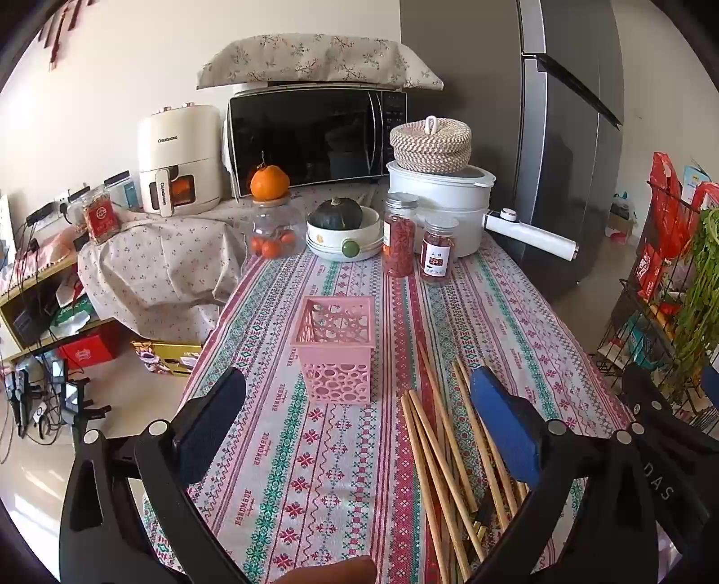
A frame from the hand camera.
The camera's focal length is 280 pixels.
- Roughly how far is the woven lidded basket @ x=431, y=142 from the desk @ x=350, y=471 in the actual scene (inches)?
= 19.5
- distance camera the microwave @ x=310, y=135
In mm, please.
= 577
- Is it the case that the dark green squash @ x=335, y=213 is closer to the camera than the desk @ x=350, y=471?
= No
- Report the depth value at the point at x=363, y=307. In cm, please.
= 29.9
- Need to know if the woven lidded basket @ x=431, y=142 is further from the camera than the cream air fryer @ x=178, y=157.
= No
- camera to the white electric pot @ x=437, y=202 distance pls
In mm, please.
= 484
